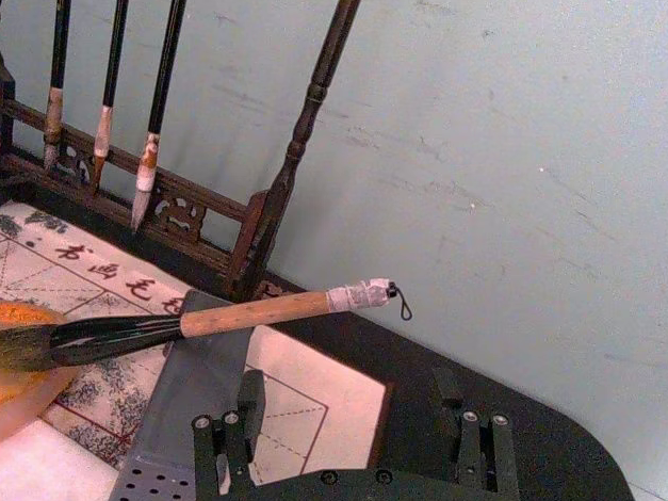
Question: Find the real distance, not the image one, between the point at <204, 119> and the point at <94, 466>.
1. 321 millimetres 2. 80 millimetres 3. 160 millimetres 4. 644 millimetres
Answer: 1.

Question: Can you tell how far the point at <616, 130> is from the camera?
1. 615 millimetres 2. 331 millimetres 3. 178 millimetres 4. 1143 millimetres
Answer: 2.

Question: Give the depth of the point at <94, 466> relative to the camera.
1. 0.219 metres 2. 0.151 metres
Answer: 1.

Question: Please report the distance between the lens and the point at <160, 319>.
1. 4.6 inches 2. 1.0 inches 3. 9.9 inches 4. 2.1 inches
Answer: 3.

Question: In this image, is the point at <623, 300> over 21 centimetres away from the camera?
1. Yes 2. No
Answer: 1.

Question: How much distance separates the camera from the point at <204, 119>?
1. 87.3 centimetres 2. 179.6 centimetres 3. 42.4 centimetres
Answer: 3.

